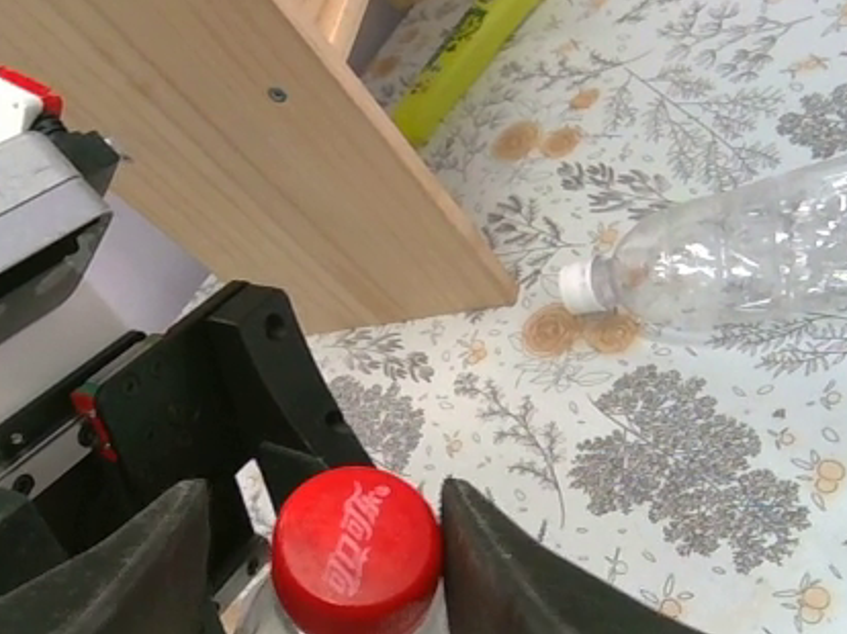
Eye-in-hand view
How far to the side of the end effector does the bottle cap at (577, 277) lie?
Roughly 14.0 cm to the right.
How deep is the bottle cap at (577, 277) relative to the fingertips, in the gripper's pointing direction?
Estimated 26.2 cm.
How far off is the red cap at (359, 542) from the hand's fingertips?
It measures 1.8 cm.
